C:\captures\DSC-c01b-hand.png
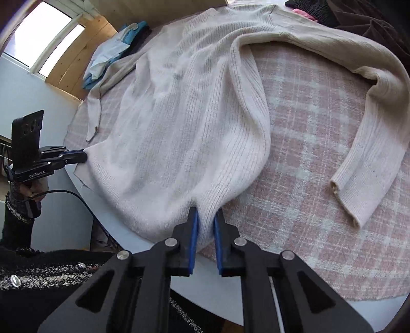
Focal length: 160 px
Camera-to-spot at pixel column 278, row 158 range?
6.0 inches

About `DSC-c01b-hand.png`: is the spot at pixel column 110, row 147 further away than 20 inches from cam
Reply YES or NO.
NO

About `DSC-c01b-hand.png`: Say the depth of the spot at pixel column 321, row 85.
5.5 inches

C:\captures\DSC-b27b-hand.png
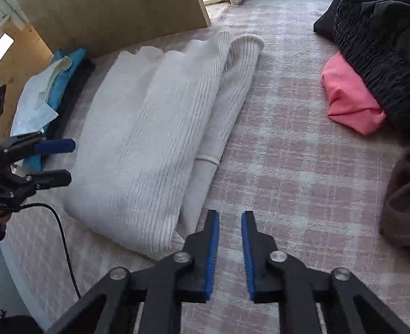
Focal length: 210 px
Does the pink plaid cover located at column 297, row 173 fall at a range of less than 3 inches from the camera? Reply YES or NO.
NO

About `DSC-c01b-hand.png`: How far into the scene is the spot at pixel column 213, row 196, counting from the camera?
5.0 inches

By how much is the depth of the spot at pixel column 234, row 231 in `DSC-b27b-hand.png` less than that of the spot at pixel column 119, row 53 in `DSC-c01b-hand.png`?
5.9 inches

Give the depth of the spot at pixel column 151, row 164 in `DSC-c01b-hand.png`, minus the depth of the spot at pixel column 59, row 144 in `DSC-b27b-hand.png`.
-1.5 inches

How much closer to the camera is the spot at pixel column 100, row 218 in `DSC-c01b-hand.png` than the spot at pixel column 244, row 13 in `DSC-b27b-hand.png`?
1.9 inches

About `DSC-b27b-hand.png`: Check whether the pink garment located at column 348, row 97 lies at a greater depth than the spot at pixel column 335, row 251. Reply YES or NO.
YES

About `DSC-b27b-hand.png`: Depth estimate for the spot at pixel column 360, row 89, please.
6.4 inches

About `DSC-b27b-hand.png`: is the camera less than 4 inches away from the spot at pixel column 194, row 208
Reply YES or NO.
NO

